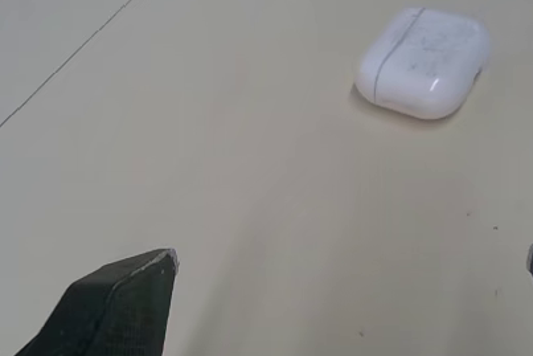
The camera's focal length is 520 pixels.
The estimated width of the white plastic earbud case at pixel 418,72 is 4.3 centimetres.
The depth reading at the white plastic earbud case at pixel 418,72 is 19.9 centimetres.
